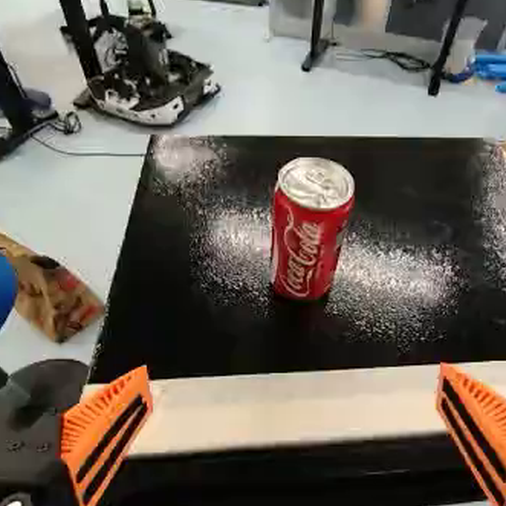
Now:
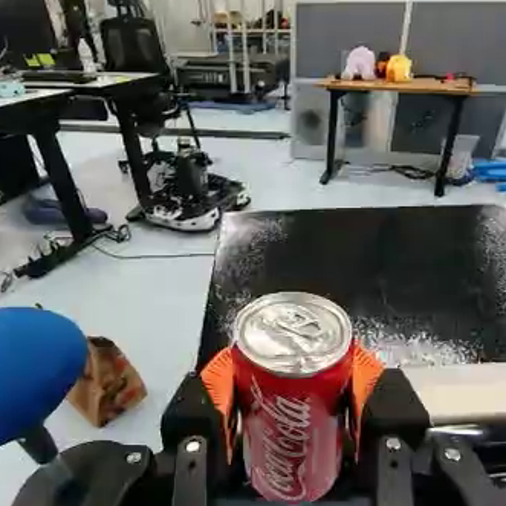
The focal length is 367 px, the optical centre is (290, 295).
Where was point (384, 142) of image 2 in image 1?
[379, 20]
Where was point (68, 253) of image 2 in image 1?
[7, 146]
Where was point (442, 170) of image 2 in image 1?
[440, 62]
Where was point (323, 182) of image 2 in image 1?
[305, 69]
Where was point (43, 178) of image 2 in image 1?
out of view
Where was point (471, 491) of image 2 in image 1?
on the gripper
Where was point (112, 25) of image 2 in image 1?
out of view
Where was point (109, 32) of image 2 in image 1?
out of view
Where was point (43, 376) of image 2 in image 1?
out of view
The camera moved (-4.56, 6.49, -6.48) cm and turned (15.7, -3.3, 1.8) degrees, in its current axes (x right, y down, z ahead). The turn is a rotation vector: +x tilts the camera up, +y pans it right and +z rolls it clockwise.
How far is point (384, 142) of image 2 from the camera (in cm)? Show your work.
In image 1: (379, 20)
Lens distortion: small
Corrected for the turn = (379, 20) rotated by (-15.7, 3.3, -1.8) degrees = (381, 148)
Parallax in y = 148 - 142 = 6 px, too small to triangulate
Depth by eye ≈ 309.5 cm
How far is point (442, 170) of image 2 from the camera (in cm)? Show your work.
In image 1: (440, 62)
Lens distortion: small
Corrected for the turn = (440, 62) rotated by (-15.7, 3.3, -1.8) degrees = (440, 177)
Parallax in y = 177 - 170 = 7 px, too small to triangulate
Depth by eye ≈ 268.2 cm
